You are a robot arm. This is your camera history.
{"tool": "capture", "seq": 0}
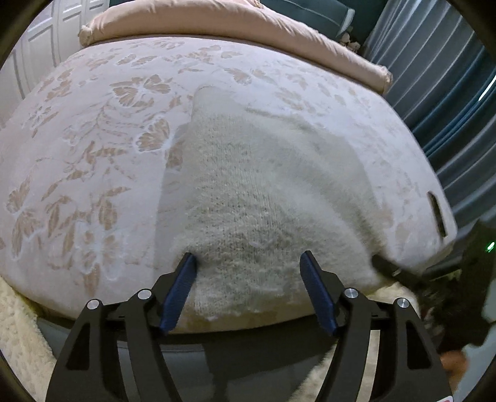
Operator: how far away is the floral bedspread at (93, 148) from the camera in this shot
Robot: 19.0 cm
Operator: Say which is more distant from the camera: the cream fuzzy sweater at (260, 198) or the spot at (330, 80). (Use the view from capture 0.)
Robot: The spot at (330, 80)
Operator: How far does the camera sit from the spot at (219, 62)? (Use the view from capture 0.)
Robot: 38.9 cm
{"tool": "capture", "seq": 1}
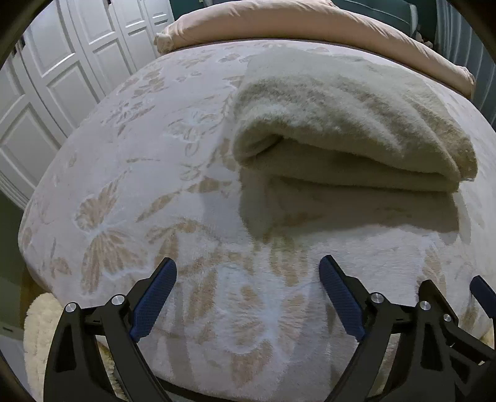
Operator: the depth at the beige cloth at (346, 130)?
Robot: 11.0 cm
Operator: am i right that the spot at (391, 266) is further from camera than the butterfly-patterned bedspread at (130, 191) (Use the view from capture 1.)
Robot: No
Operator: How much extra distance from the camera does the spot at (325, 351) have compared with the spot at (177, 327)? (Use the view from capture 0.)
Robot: 2.9 cm
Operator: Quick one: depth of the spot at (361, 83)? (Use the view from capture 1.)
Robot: 11.8 cm
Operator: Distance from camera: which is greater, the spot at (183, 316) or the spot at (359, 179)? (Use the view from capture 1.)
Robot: The spot at (359, 179)
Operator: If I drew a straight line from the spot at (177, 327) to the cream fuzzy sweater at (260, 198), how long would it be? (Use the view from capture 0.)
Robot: 14.3 cm
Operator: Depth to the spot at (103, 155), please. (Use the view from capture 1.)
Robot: 20.4 cm
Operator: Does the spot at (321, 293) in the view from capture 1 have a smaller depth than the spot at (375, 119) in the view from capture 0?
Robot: Yes
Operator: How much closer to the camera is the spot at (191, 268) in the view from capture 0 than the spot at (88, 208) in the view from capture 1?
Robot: 5.4 cm
